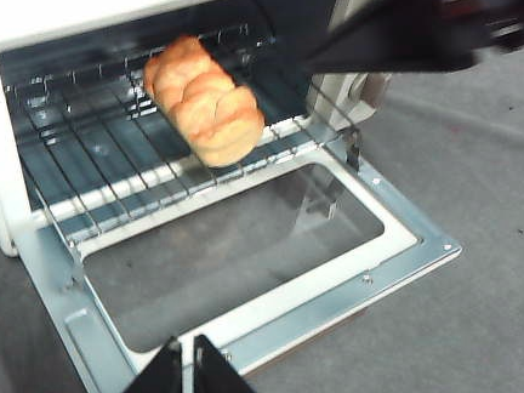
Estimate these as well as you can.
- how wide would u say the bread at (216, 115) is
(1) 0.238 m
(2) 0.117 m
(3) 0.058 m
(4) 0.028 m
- 3
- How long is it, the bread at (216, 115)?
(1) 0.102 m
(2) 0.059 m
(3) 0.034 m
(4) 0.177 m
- 1
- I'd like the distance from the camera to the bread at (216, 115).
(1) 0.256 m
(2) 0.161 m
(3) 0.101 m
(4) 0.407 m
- 4
